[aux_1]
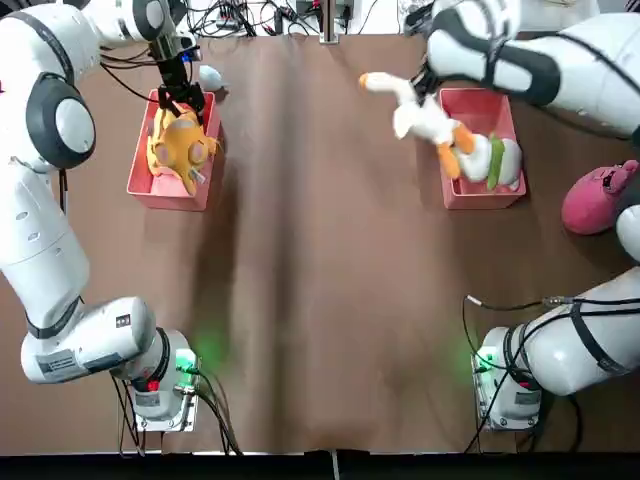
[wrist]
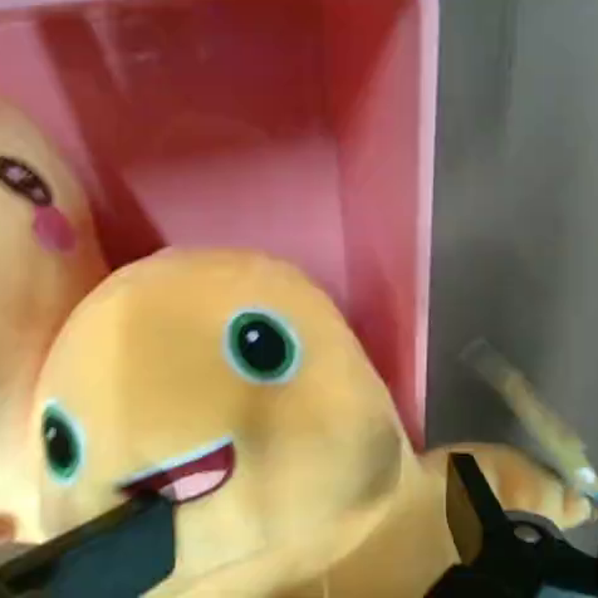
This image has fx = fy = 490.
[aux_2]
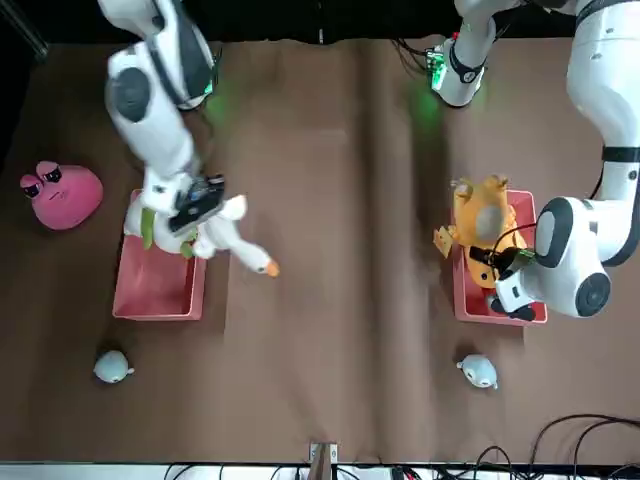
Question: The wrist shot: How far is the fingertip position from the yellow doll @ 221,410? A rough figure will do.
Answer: Around 4 centimeters, I'd say.

